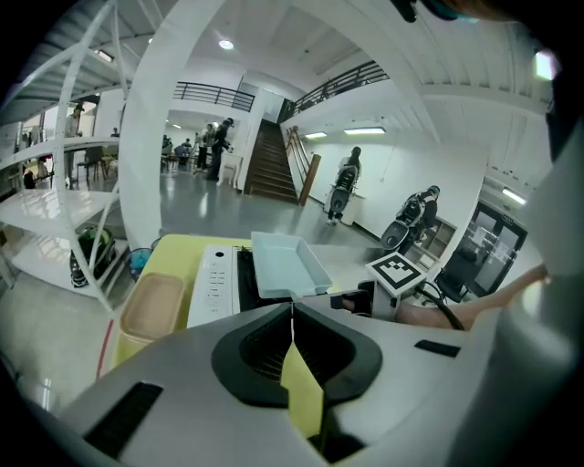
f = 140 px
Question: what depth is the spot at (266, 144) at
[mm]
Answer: ~3761 mm.

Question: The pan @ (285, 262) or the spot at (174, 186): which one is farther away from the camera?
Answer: The spot at (174, 186).

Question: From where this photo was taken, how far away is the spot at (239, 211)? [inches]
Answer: ~77.9 in.

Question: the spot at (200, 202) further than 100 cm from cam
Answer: Yes.

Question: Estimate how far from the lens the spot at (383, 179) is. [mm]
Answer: ~2602 mm.

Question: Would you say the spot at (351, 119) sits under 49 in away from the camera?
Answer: No.

